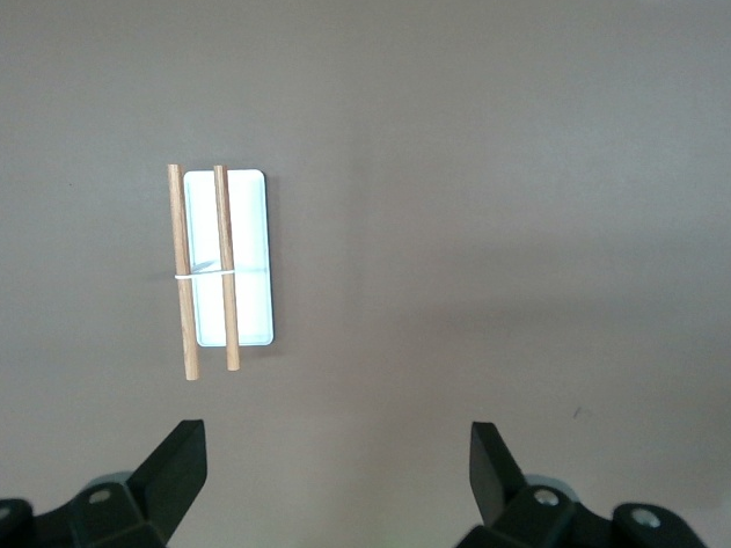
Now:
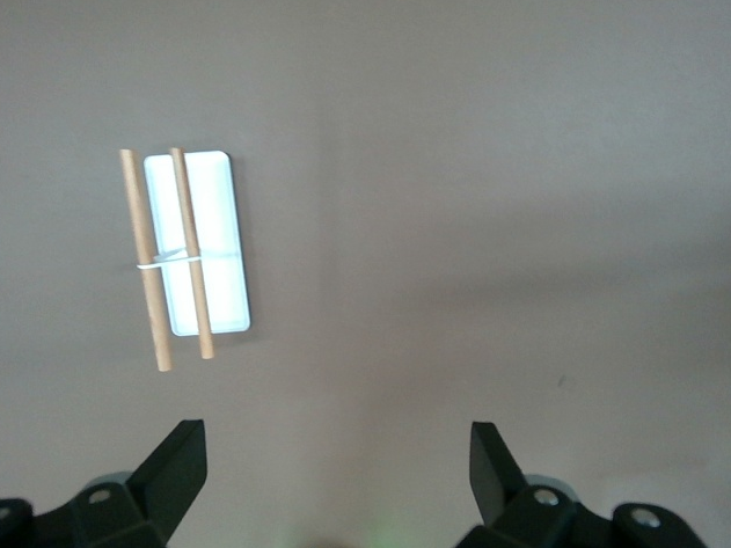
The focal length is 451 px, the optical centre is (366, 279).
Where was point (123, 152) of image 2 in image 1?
[170, 167]
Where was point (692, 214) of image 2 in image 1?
[713, 253]
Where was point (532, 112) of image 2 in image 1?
[559, 147]
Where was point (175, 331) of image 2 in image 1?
[200, 342]
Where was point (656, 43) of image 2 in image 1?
[682, 86]
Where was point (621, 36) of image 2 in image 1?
[648, 78]
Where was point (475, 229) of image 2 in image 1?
[499, 257]
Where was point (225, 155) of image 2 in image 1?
[261, 174]
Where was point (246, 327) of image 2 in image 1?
[269, 341]
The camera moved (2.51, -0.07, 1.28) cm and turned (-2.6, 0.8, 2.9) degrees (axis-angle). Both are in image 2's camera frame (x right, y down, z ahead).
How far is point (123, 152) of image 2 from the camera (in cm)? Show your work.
Match in image 1: (170, 167)
Lens distortion: small
Without the rotation = (170, 167) rotated by (2.6, -0.8, -2.9) degrees = (154, 155)
Shift in x = 154 - 123 = 31 px
Pixels from centre = 154 - 366 = -212 px
Depth = (focal length * move right - pixels from centre * move ahead) / shift = (451 * 2.51 - (-212) * 1.28) / 31 = (1132.01 - (-271.36)) / 31 = 1403.37 / 31 = 45.3 cm
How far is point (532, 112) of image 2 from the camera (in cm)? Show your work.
Match in image 1: (559, 147)
Lens distortion: small
Without the rotation = (559, 147) rotated by (2.6, -0.8, -2.9) degrees = (547, 116)
Shift in x = 547 - 532 = 15 px
Pixels from centre = 547 - 366 = 181 px
Depth = (focal length * move right - pixels from centre * move ahead) / shift = (451 * 2.51 - 181 * 1.28) / 15 = (1132.01 - 231.68) / 15 = 900.33 / 15 = 60.0 cm
